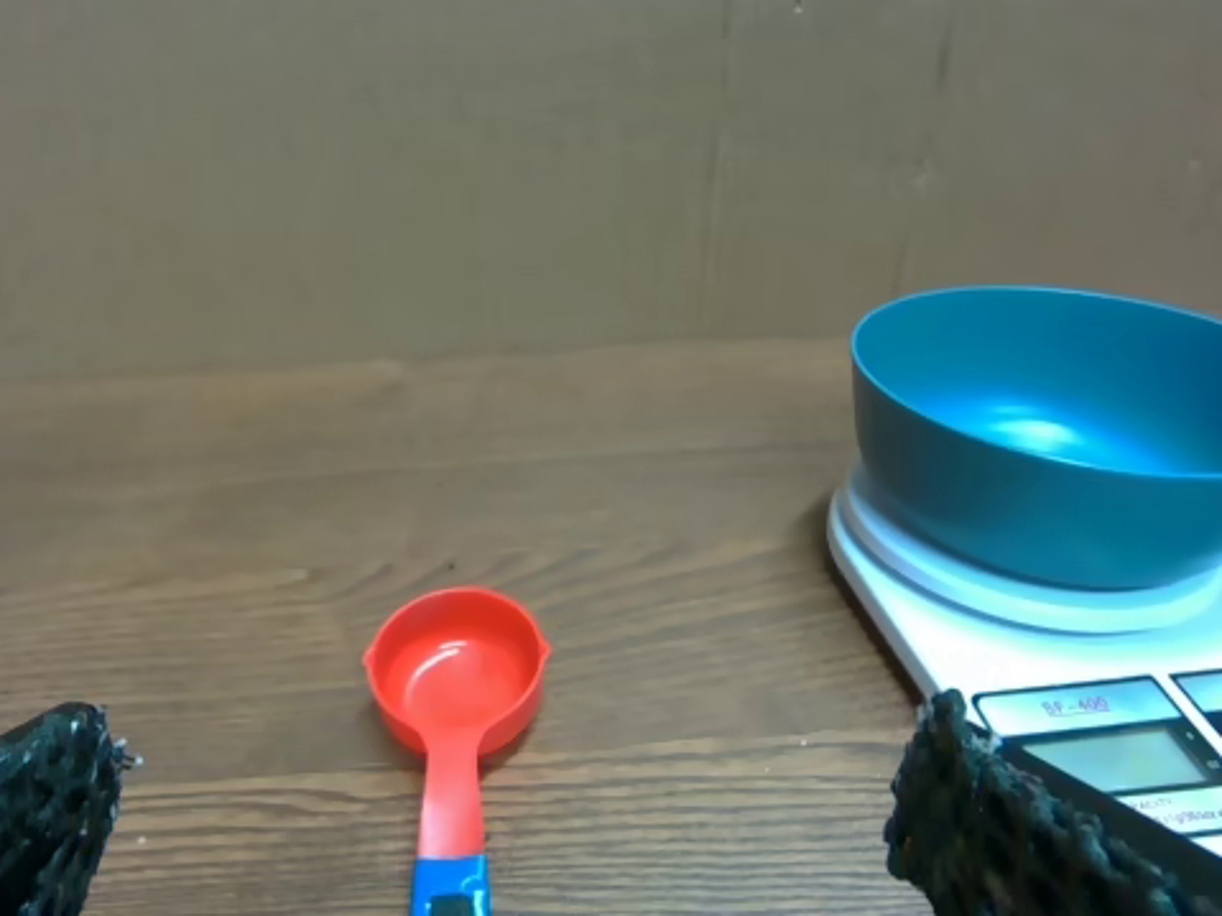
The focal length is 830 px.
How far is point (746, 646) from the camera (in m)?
0.341
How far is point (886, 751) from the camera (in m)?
0.292
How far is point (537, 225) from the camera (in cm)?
57.2
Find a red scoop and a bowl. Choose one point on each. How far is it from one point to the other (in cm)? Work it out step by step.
Red scoop: pixel (457, 651), depth ~ 32.6 cm
Bowl: pixel (1098, 429), depth ~ 37.9 cm
Offset across the image ~ 30.5 cm
Depth offset = 37.9 - 32.6 = 5.3 cm
Straight-line distance = sqrt(offset across the image**2 + depth offset**2) = sqrt(30.5**2 + 5.3**2) = 31.0 cm
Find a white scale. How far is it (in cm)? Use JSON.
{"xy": [1156, 687], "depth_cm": 28.3}
